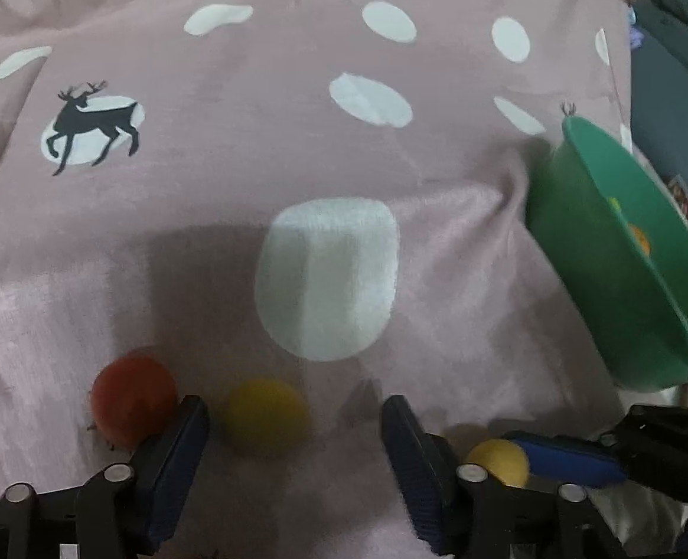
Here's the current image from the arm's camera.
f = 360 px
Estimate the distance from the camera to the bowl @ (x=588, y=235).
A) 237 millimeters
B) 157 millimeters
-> B
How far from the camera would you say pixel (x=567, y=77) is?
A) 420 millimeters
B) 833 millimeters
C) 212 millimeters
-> A
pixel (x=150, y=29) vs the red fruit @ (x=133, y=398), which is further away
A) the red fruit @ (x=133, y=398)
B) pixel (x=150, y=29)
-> B
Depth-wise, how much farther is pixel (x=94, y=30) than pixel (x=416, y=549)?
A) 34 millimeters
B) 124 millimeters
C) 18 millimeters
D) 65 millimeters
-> B
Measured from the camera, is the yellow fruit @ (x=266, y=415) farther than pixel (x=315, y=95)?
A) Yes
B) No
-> B
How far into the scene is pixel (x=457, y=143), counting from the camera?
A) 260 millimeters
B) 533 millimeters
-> A
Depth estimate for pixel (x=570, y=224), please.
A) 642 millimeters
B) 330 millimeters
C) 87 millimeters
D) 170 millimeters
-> D
